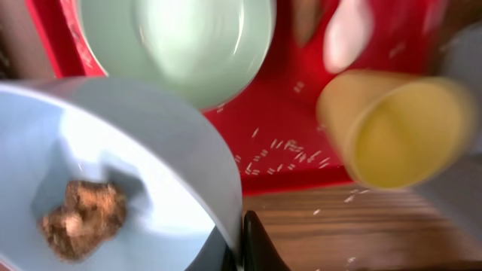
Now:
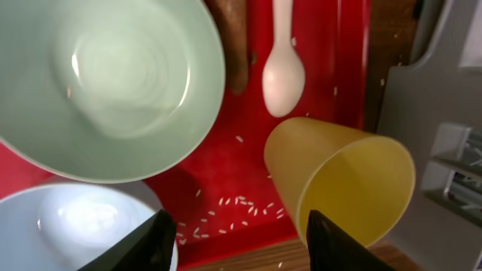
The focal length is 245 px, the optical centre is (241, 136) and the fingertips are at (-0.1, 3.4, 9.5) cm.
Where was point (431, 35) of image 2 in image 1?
out of view
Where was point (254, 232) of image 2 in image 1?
[298, 176]
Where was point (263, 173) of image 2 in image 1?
[313, 124]
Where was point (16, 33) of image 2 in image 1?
out of view
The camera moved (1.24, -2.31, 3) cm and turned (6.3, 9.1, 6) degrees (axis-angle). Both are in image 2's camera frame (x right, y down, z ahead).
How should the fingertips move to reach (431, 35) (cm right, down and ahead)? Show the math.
In image 1: out of view, so can't triangulate
Depth ~ 18.2 cm
Right of the camera ~ 14.3 cm
Down from the camera ~ -7.6 cm
Offset = (right, down, depth) - fingertips = (14.3, -7.6, 18.2) - (-0.1, 3.4, 9.5) = (14.4, -11.0, 8.7) cm
Between the fingers? no
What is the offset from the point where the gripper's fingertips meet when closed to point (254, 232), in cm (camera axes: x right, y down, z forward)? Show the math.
In image 1: (298, 176)
Lens distortion: small
With the camera's turn undone = (298, 176) rotated by (-6.3, -9.1, -6) degrees = (264, 199)
Parallax in y = 199 - 232 = -33 px
Pixels from centre = 199 - 136 = 63 px
Depth = (focal length * move down - pixels from centre * move ahead) / parallax = (245 * (-2.31) - 63 * 3) / (-33) = (-565.95 - 189) / (-33) = -754.95 / (-33) = 22.9 cm
Right of the camera = (x - centre x) * depth / focal length = (254 - 241) * 22.9 / 245 = 1.2 cm
Down from the camera = (y - centre y) * depth / focal length = (232 - 136) * 22.9 / 245 = 9.0 cm
Offset = (right, down, depth) - fingertips = (1.2, 9.0, 22.9) - (-0.1, 3.4, 9.5) = (1.3, 5.6, 13.4) cm
Between the fingers? no
